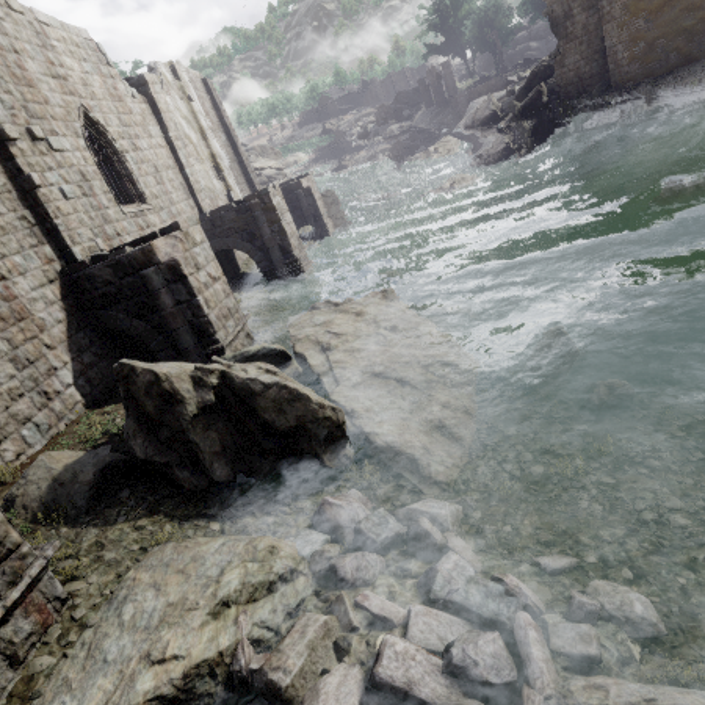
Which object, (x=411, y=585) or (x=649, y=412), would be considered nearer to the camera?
(x=411, y=585)

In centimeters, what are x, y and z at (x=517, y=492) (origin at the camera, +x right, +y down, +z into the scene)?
(233, 197, 704)

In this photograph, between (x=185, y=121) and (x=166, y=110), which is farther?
(x=185, y=121)

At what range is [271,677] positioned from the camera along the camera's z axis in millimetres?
4563

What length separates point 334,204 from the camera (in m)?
33.0

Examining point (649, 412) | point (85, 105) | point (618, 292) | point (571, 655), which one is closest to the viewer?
point (571, 655)

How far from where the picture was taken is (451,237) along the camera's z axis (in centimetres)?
2219

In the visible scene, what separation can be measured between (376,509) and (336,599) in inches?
56.2

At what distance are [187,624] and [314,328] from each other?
8403 mm

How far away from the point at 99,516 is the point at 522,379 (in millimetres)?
7812

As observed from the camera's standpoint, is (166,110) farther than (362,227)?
No

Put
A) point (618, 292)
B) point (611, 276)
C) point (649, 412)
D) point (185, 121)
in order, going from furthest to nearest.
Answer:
point (185, 121) > point (611, 276) > point (618, 292) > point (649, 412)

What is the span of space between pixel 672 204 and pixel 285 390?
13.1 m

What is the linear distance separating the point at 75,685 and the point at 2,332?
731cm

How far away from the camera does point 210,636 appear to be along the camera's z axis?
5174mm

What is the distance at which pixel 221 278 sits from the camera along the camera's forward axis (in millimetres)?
13507

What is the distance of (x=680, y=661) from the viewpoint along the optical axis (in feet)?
15.1

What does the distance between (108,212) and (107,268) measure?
395 cm

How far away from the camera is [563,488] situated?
6953mm

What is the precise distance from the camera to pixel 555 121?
3321cm

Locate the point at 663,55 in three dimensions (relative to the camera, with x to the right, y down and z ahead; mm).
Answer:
(16857, -16096, 27680)

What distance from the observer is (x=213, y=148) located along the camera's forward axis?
25005 mm

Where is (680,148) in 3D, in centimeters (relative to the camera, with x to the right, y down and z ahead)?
(1340, -835, 2078)
